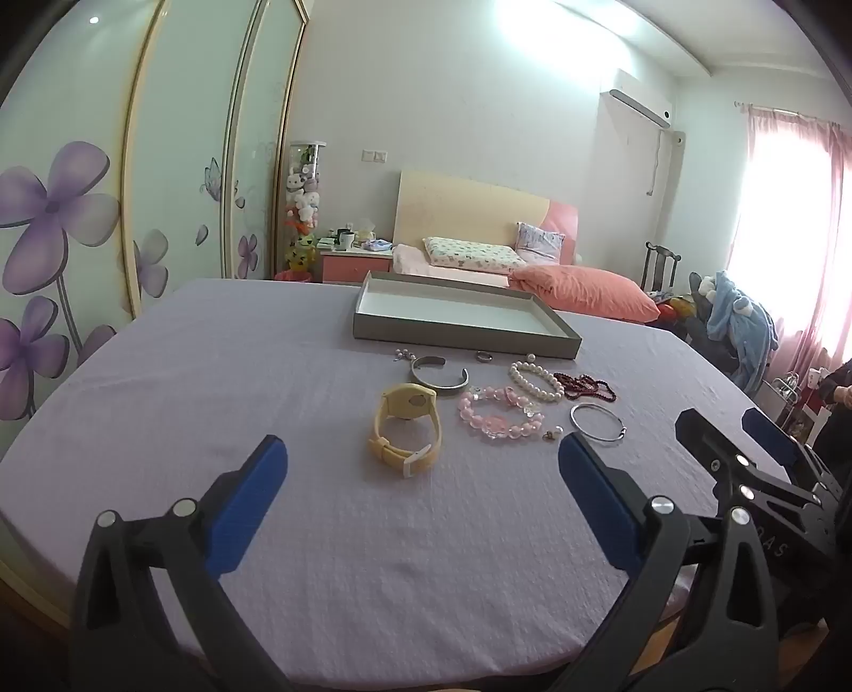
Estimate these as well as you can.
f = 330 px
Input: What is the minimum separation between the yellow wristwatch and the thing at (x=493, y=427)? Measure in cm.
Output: approximately 3.1cm
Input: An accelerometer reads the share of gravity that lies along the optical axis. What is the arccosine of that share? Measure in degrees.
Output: approximately 62°
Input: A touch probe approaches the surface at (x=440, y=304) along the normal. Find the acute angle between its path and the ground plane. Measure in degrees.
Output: approximately 88°
